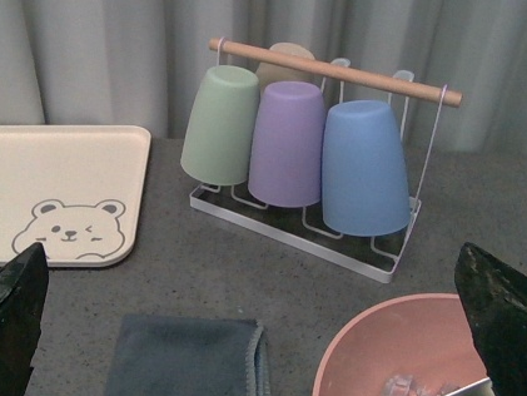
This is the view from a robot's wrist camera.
To grasp the pink bowl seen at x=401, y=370, the jaws have to slide right.
In gripper coordinates, the offset from the fingertips to the grey cloth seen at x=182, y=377 is 23 mm left, 273 mm down and 161 mm forward.
To face the pink bowl head-on, the arm should shift in its camera frame down.
Along the tool axis, the pink bowl sits beyond the tool tip by 141 mm.
